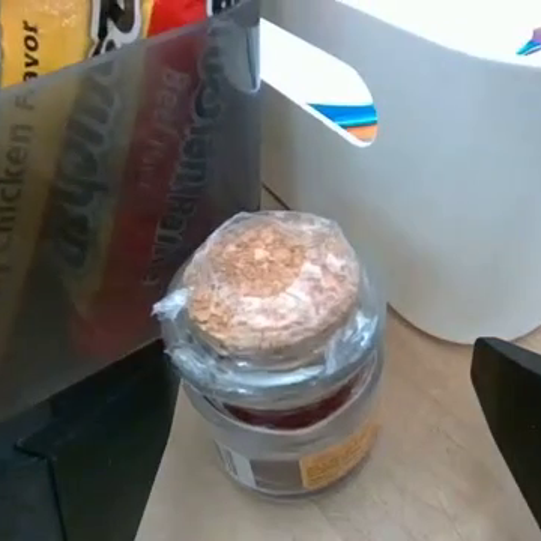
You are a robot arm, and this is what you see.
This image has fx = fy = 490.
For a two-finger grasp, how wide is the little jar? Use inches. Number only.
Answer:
1.4
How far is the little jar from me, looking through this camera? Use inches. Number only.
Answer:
2.9
